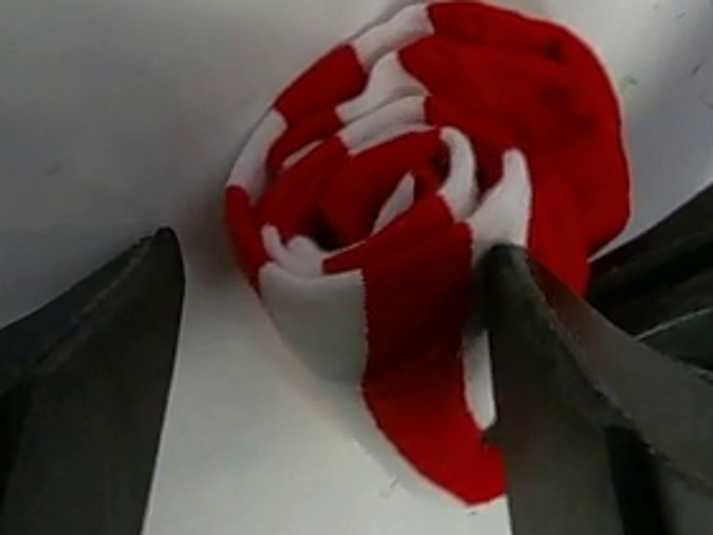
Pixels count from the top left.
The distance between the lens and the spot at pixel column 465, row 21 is 0.16 m.
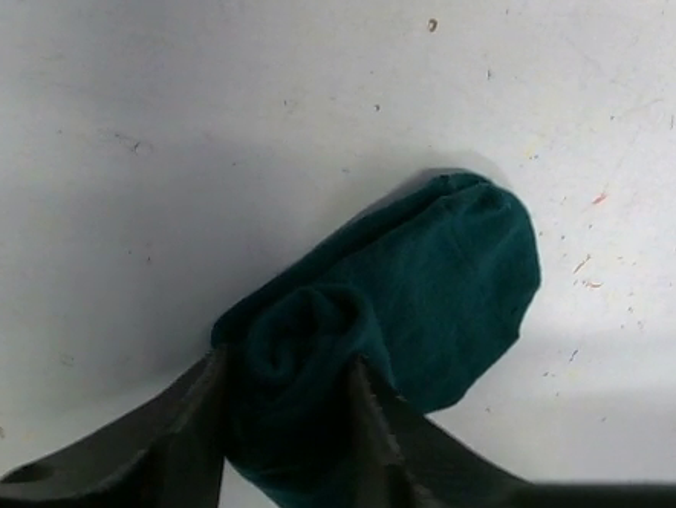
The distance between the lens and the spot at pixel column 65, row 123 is 0.12 m.
